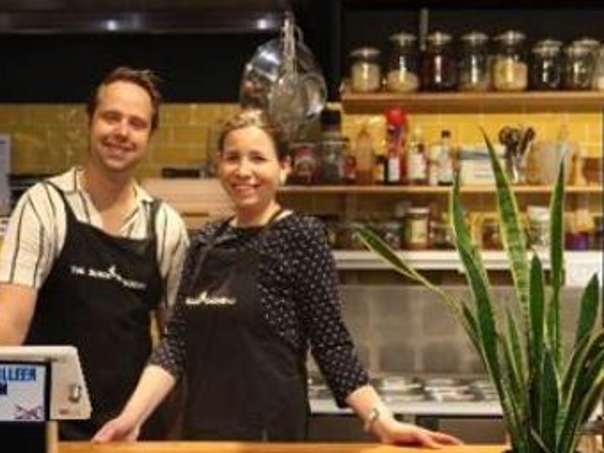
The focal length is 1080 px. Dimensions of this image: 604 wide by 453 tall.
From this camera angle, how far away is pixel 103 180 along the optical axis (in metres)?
2.91

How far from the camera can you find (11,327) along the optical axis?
109 inches

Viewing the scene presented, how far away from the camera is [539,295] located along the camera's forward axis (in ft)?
5.20

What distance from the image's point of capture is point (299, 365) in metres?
2.85

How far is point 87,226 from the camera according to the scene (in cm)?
289

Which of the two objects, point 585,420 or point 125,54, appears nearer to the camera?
point 585,420

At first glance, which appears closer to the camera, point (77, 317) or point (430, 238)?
point (77, 317)

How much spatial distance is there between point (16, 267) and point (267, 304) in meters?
0.66

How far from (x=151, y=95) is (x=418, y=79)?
174 cm

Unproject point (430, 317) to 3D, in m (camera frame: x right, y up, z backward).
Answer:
(0.56, -0.39, -4.62)

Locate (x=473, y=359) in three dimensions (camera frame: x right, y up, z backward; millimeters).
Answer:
(737, -573, -4604)

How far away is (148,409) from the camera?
2542 mm

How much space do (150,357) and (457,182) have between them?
5.02 ft

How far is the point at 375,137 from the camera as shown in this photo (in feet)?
14.9

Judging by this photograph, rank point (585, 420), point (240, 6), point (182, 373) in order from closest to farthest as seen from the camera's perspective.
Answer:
1. point (585, 420)
2. point (182, 373)
3. point (240, 6)

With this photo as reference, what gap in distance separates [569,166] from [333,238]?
1.02 meters

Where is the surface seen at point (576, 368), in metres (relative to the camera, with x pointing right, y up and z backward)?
(0.40, -0.21, -1.57)

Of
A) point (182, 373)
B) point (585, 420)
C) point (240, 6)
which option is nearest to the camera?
point (585, 420)

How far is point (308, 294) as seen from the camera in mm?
2765

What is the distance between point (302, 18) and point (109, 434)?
7.56 feet

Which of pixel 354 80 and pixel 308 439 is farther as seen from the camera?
pixel 354 80

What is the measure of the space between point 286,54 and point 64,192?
1230 millimetres

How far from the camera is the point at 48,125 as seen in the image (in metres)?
4.65
